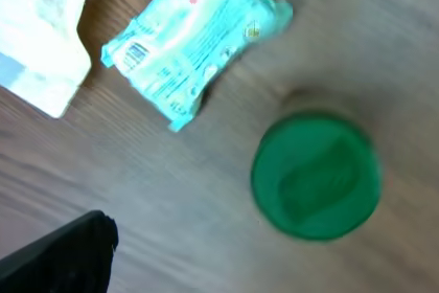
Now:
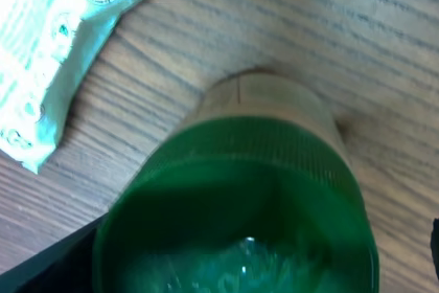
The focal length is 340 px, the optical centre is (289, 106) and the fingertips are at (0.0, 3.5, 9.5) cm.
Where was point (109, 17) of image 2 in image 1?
[245, 48]
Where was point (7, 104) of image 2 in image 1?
[180, 87]
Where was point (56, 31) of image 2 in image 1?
[223, 53]
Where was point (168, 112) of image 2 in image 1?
[259, 105]
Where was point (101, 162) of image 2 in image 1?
[212, 132]
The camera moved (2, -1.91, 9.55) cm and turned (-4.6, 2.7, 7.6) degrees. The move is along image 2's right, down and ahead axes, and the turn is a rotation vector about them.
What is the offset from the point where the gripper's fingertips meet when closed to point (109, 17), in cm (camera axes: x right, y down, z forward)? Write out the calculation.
In image 1: (245, 48)
Lens distortion: small
Without the rotation = (245, 48) rotated by (4.6, -2.7, -7.6) degrees = (218, 27)
Parallax in x = 218 - 109 = 109 px
Pixels from centre = 218 - 289 = -71 px
Depth = (focal length · move right - pixels from centre · move ahead) / parallax = (340 · 2 - (-71) · 9.55) / 109 = (680 - (-678.05)) / 109 = 1358.05 / 109 = 12.5 cm
Right of the camera = (x - centre x) · depth / focal length = (109 - 289) · 12.5 / 340 = -6.6 cm
Down from the camera = (y - centre y) · depth / focal length = (17 - 106) · 12.5 / 340 = -3.3 cm
From the fingertips = (right, down, depth) - fingertips = (-6.6, -3.3, 12.5) - (0.0, 3.5, 9.5) = (-6.6, -6.8, 3.0) cm
Between the fingers? no
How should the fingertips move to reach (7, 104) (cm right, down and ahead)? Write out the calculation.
In image 1: (180, 87)
Lens distortion: small
Without the rotation = (180, 87) rotated by (4.6, -2.7, -7.6) degrees = (158, 75)
Parallax in x = 158 - 7 = 151 px
Pixels from centre = 158 - 289 = -131 px
Depth = (focal length · move right - pixels from centre · move ahead) / parallax = (340 · 2 - (-131) · 9.55) / 151 = (680 - (-1251.05)) / 151 = 1931.05 / 151 = 12.8 cm
Right of the camera = (x - centre x) · depth / focal length = (7 - 289) · 12.8 / 340 = -10.6 cm
Down from the camera = (y - centre y) · depth / focal length = (104 - 106) · 12.8 / 340 = -0.1 cm
From the fingertips = (right, down, depth) - fingertips = (-10.6, -0.1, 12.8) - (0.0, 3.5, 9.5) = (-10.6, -3.6, 3.3) cm
Between the fingers? no
